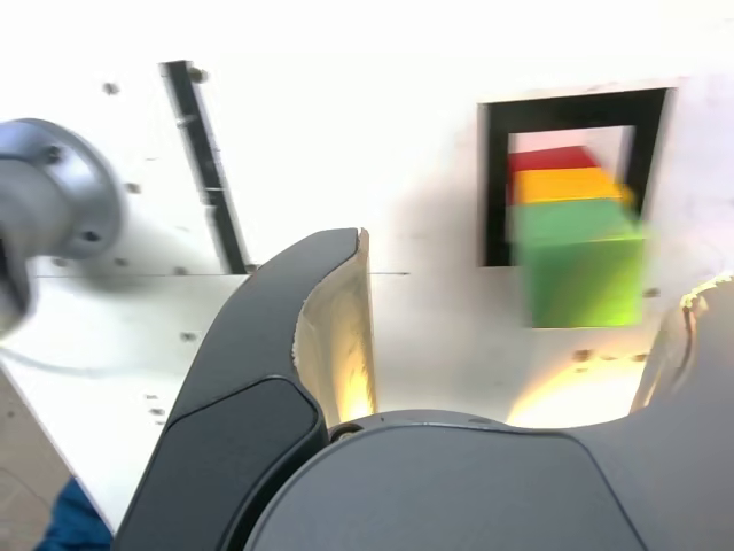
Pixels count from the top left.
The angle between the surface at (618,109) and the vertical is 89°.
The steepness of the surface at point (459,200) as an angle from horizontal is 0°.
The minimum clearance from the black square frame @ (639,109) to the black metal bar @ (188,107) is 17.0 centimetres.
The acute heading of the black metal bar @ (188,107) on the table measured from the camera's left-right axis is 82°.
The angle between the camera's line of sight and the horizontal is 58°.
